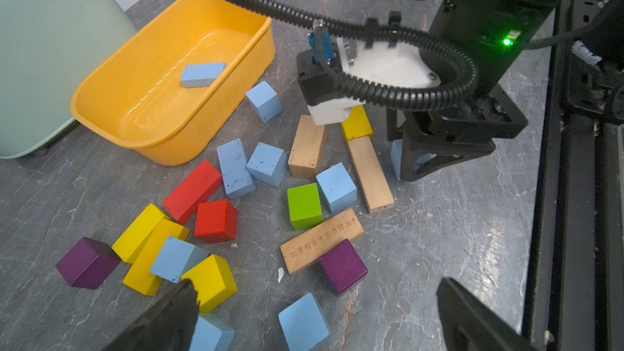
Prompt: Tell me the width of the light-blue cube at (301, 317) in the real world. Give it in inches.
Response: 1.2 in

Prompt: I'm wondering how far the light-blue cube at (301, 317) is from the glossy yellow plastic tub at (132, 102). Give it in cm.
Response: 33.7 cm

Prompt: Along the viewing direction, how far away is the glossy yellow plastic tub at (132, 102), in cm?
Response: 35.4 cm

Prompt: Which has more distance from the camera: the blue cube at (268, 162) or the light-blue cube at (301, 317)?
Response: the blue cube

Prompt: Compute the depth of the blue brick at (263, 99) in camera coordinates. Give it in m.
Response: 0.310 m

